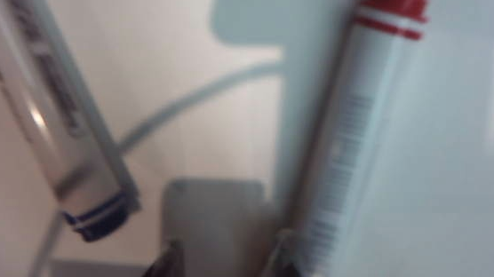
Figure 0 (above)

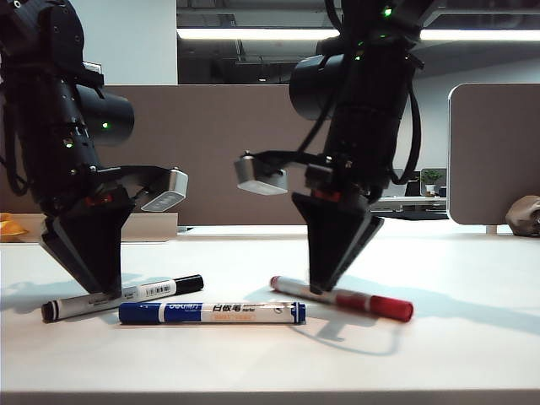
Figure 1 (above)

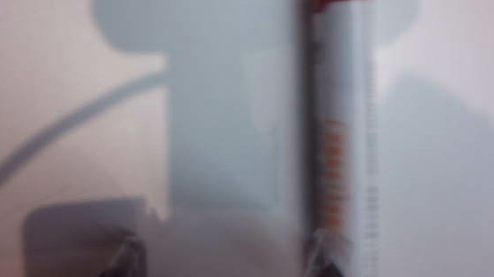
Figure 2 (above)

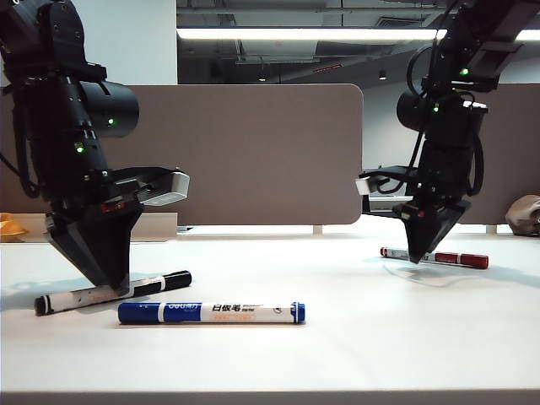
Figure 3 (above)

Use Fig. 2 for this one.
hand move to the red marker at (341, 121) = Right by 0.03m, up by 0.02m, forward by 0.02m.
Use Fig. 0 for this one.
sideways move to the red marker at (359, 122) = Right by 0.03m.
